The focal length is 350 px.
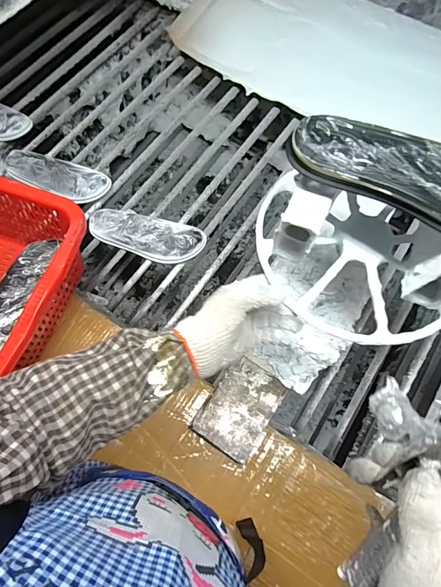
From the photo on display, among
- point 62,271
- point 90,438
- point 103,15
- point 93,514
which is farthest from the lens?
point 103,15

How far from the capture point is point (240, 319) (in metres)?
0.394

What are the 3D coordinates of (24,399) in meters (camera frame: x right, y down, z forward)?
(-0.192, 0.105, 0.325)

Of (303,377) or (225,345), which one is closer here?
(225,345)

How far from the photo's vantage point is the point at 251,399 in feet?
2.028

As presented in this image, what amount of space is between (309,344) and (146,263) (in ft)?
1.292

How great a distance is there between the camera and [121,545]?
27.8 centimetres

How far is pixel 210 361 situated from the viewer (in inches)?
15.32

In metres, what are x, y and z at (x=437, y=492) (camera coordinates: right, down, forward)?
(0.145, 0.135, 0.243)

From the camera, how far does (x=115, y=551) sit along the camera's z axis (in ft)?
0.875

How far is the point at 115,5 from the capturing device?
1.184 metres

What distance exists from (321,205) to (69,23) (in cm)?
122.5

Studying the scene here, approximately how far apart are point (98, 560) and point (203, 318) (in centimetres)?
23.8

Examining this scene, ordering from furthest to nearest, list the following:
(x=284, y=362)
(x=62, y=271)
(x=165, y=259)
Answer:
(x=165, y=259) > (x=284, y=362) > (x=62, y=271)

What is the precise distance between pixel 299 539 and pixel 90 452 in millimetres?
397

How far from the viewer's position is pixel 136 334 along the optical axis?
1.291 feet

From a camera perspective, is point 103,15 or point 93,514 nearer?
point 93,514

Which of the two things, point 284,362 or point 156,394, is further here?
point 284,362

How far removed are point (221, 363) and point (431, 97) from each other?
36.42 inches

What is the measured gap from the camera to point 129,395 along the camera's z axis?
0.368 meters

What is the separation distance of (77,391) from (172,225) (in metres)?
0.530

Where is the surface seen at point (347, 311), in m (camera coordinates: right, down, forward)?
(0.226, 0.036, 0.663)

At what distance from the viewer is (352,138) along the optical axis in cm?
39.6
